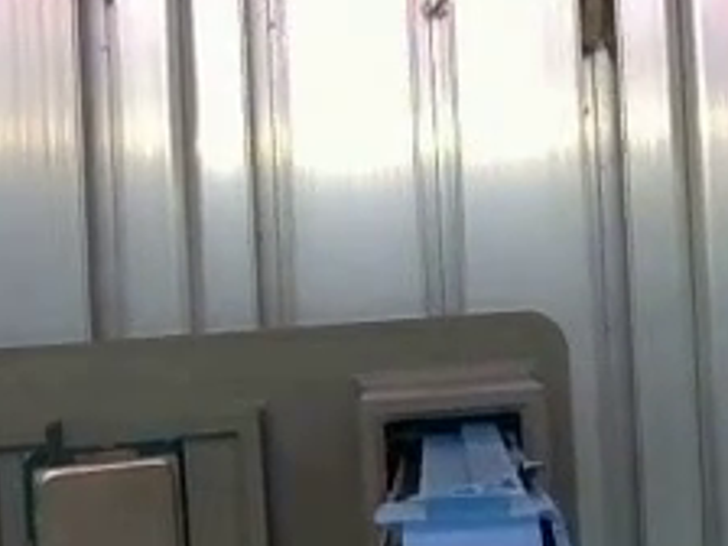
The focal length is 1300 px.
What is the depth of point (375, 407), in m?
0.265
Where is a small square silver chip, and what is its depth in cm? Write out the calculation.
Pixel: (105, 528)
Opposite edges: (34, 533), (183, 524)
Apparent size = √((183 - 34)² + (533 - 524)²) = 149 px
True size ≈ 3.3 cm
Depth = focal length · true size / apparent size = 1300 · 3.3 / 149 = 28.8 cm
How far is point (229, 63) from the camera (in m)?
0.309
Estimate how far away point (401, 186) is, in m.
0.309
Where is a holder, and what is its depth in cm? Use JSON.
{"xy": [261, 394], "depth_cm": 29.7}
